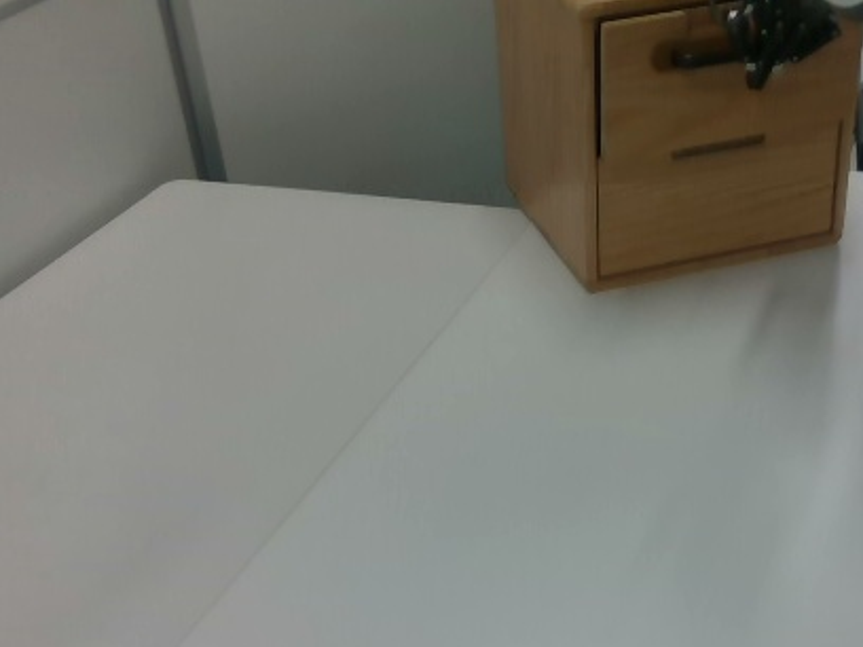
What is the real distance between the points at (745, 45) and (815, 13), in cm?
8.6
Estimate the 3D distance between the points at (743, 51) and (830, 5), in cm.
24.2
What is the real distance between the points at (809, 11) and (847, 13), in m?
0.173
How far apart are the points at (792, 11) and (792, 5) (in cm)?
0.8
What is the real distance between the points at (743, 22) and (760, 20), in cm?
1.8
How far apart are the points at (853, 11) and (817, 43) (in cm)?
25.7
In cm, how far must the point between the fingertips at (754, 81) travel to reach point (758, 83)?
0.9
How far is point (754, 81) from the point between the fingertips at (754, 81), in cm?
1.6
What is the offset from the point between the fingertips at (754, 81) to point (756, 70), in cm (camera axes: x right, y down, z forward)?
-0.3, -0.3, -2.6
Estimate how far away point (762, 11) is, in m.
1.315
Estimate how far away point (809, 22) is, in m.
1.337
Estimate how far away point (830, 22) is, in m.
1.351
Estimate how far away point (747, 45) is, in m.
1.356
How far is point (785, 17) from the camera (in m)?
1.327
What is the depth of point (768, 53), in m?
1.372
